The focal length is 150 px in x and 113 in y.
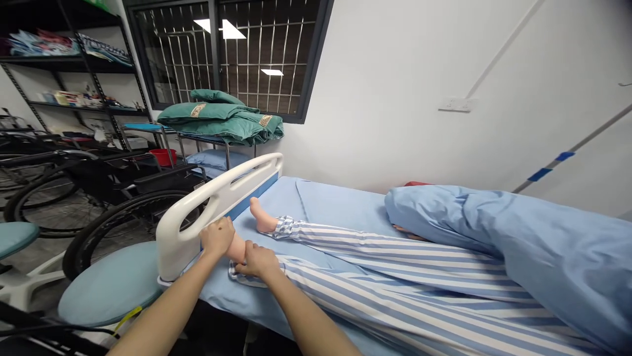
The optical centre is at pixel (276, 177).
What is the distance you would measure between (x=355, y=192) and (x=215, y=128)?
108.1 centimetres

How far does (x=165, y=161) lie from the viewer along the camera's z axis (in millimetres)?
1745

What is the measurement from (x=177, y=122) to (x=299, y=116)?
0.997 m

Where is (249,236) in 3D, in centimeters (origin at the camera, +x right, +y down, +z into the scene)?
(-10.0, 28.7, 56.5)

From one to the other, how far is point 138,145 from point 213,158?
1.260 metres

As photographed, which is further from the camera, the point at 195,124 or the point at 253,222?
the point at 195,124

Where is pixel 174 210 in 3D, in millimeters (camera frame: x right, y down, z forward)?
(-242, 102, 361)

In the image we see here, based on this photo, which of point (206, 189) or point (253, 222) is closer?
point (206, 189)

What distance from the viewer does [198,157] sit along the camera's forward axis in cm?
150.2

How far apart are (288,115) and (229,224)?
52.14 inches

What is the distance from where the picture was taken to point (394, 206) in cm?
67.9

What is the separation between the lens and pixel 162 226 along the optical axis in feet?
1.154

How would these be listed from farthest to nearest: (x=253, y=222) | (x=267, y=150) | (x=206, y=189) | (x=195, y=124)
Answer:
(x=267, y=150), (x=195, y=124), (x=253, y=222), (x=206, y=189)

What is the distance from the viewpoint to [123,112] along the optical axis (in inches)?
70.77

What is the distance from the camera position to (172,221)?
13.88 inches

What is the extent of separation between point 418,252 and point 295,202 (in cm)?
49.7

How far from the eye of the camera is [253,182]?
0.697m

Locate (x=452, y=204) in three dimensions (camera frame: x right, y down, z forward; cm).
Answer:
(60.0, 12.0, 52.2)

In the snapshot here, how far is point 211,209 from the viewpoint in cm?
48.1

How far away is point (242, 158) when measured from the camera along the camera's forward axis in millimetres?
1719

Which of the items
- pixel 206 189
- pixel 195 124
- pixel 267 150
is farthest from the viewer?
pixel 267 150

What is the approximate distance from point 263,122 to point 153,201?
0.935 m

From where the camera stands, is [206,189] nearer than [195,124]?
Yes
